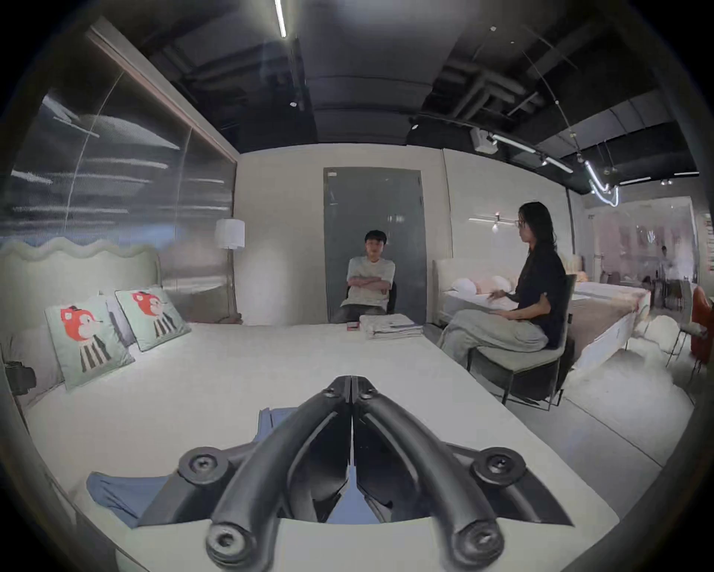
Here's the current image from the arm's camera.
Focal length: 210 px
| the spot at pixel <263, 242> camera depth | 2.76 m |
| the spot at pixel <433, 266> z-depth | 2.87 m |
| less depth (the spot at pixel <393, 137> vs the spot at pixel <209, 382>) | the spot at pixel <209, 382> |
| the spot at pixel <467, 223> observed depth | 2.91 m |
